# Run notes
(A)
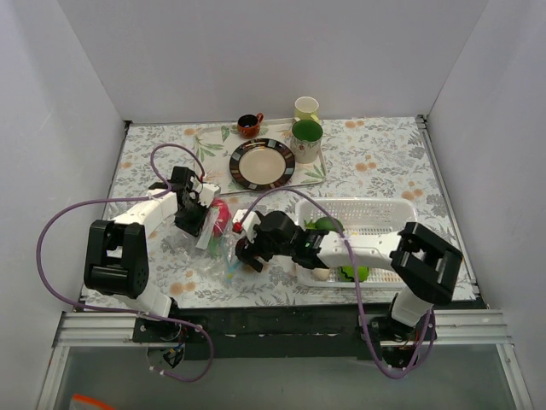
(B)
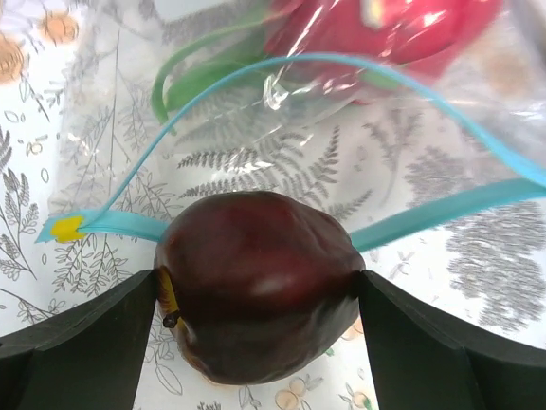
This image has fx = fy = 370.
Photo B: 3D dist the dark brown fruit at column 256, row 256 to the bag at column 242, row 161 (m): 0.110
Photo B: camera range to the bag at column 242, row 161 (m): 0.218
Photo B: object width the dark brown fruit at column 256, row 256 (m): 0.076
